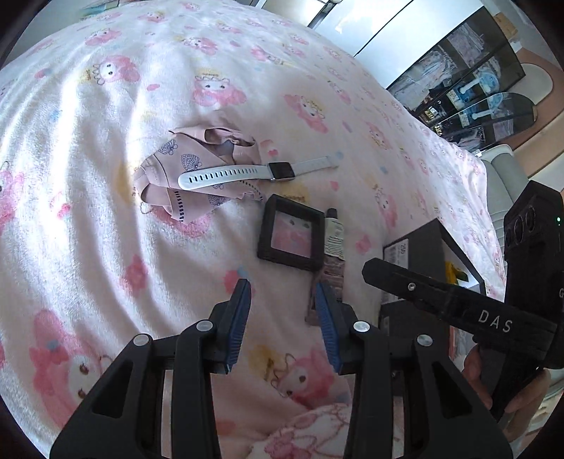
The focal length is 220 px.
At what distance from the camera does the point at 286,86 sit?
32.9cm

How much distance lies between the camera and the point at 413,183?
19.02 inches

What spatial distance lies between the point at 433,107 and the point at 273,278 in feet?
7.232

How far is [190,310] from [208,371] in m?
0.096

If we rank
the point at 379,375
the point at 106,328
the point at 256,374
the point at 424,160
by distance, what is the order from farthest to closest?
the point at 424,160 → the point at 256,374 → the point at 106,328 → the point at 379,375

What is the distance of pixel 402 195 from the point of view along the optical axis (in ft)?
1.339

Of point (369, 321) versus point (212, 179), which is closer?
point (212, 179)

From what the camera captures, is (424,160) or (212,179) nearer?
(212,179)

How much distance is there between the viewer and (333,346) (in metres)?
0.072

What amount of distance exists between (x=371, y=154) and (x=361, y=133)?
0.059 meters

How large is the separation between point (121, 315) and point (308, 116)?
36.1cm

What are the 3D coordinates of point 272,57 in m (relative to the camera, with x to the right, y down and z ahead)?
(-0.018, -0.387, 0.370)

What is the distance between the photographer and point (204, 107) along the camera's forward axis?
8.35 inches

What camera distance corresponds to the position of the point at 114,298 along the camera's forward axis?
11.5cm

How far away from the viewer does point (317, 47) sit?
57.9 centimetres

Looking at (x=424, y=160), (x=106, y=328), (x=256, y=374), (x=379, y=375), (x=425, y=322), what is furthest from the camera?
(x=424, y=160)

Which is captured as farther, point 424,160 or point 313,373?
point 424,160

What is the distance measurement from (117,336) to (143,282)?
0.047 m

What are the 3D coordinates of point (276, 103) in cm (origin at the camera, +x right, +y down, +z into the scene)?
(-0.6, -19.5, 29.2)

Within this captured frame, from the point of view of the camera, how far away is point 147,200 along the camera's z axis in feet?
0.495

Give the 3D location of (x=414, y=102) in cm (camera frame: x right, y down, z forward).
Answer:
(120.3, -114.5, 141.7)

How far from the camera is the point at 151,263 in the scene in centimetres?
14.4

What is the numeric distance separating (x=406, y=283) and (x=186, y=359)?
124 mm
